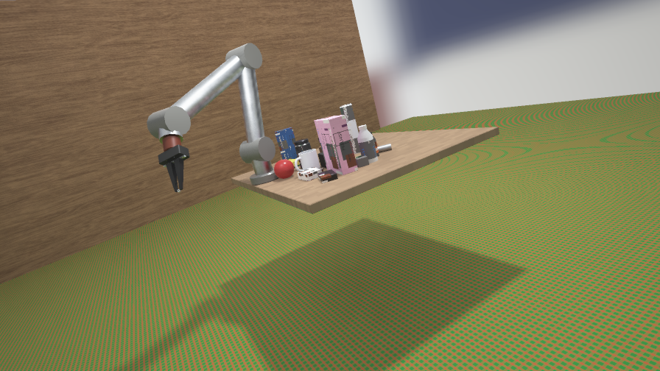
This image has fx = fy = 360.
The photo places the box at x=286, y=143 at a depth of 1.75 m.
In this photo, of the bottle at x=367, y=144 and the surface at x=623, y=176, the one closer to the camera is the bottle at x=367, y=144.
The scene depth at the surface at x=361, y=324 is 1.45 m.
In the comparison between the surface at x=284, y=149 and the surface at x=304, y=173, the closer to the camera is the surface at x=304, y=173.
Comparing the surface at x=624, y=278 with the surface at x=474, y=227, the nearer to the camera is the surface at x=624, y=278.
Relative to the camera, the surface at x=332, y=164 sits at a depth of 1.33 m.
